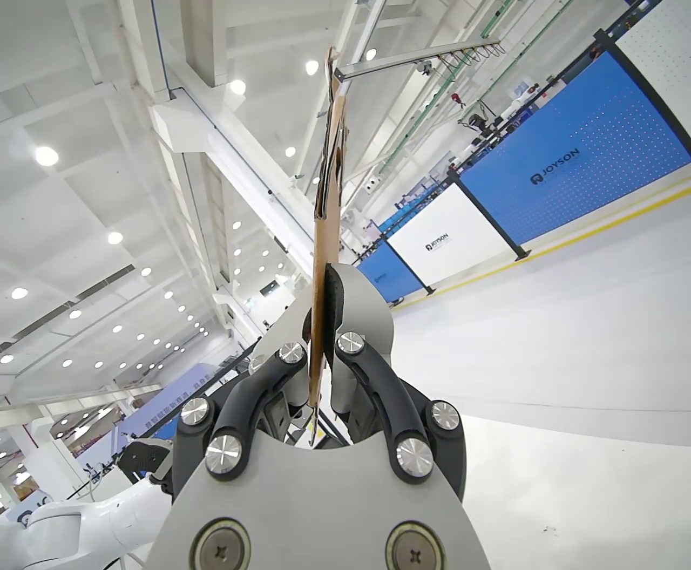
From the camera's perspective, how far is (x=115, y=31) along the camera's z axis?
220.6cm

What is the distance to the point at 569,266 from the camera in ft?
6.345

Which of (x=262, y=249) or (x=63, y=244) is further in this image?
(x=262, y=249)

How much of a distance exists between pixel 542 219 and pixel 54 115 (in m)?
4.904

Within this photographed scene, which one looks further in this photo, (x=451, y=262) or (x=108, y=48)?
(x=451, y=262)

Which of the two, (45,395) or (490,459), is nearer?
(490,459)

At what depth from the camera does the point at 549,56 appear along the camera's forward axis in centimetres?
344.1

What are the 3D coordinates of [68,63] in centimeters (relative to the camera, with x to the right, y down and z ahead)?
(-242.2, -199.6, 212.9)

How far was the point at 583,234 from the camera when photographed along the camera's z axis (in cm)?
210.4

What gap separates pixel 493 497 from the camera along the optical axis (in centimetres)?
34.5

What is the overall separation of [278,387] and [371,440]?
0.030 m

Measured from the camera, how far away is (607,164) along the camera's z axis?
1.839 metres

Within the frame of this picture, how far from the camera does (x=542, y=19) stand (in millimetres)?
3250

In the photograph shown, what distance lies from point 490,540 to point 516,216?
9.980ft

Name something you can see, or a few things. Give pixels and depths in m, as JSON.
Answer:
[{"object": "carton", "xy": [326, 227], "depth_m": 0.109}]

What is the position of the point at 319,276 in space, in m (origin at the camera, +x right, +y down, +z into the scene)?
(-0.006, -0.001, 0.108)

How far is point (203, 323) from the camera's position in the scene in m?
6.265

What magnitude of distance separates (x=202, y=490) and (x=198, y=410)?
23mm
